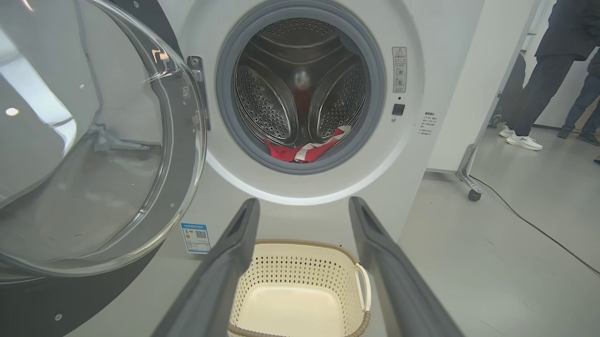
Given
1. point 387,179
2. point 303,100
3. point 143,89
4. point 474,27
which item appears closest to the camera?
point 143,89

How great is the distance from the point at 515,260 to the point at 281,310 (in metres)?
0.743

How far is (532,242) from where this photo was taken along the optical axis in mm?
771

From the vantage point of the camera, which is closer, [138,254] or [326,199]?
[138,254]

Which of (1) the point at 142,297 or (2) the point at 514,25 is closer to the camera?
(1) the point at 142,297

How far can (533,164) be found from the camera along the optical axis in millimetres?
1442

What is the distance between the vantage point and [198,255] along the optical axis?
1.970 feet

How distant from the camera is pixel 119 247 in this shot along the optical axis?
0.208 m

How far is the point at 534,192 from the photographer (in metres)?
1.094

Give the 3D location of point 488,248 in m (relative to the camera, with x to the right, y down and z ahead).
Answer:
(0.618, 0.272, 0.729)

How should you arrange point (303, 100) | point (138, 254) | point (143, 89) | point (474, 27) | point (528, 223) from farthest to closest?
point (528, 223) → point (303, 100) → point (474, 27) → point (143, 89) → point (138, 254)

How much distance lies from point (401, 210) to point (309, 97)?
37.9 cm

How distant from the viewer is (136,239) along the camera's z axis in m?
0.222

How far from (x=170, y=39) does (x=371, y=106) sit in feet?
1.094

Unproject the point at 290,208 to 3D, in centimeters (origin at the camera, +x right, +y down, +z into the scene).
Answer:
(-2.0, 9.5, 50.4)

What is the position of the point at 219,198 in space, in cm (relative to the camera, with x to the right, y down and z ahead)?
(-17.3, 7.3, 49.5)

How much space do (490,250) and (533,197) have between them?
608 mm

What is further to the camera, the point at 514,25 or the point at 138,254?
the point at 514,25

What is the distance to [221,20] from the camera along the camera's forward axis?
362 mm

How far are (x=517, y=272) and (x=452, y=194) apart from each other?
41.4 centimetres

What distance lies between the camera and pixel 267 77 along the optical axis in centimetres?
60.3

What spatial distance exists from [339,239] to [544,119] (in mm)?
2921

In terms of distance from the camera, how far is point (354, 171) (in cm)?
47.7
